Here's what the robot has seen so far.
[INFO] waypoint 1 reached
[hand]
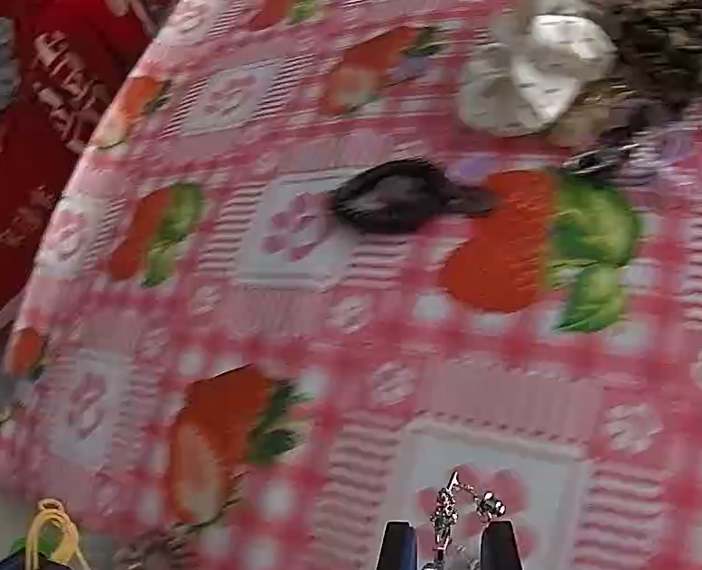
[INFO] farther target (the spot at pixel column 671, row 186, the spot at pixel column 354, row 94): spot at pixel column 354, row 94
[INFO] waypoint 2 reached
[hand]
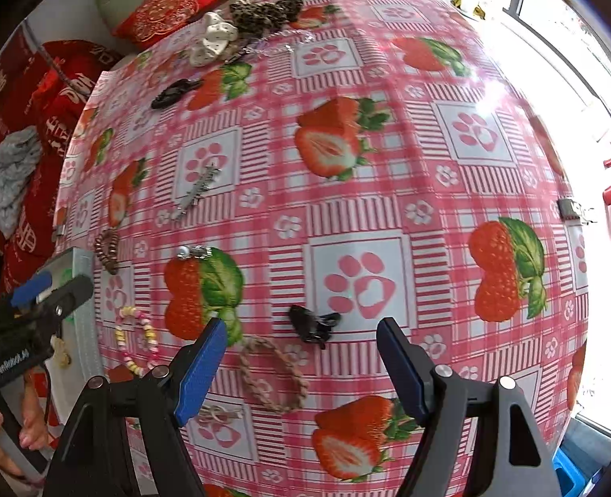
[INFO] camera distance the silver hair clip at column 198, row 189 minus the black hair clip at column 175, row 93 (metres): -0.035
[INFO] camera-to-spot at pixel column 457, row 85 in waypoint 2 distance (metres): 0.173
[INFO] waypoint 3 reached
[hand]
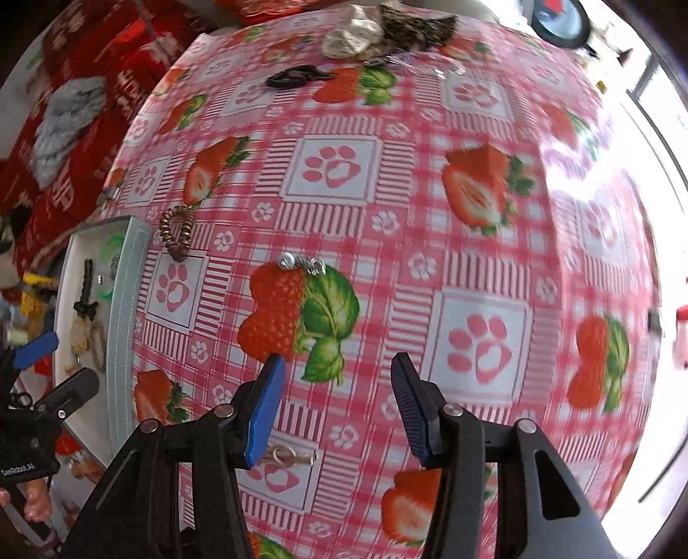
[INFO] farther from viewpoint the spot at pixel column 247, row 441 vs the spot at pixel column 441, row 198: spot at pixel column 441, row 198
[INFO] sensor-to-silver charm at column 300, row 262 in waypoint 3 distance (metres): 0.183
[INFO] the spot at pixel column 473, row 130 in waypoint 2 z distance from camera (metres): 0.163
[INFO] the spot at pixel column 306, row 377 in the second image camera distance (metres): 0.157
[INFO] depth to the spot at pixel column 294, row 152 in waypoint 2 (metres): 0.192
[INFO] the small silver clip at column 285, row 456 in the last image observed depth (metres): 0.165
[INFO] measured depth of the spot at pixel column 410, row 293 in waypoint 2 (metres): 0.154
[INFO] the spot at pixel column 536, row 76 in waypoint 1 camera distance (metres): 0.236
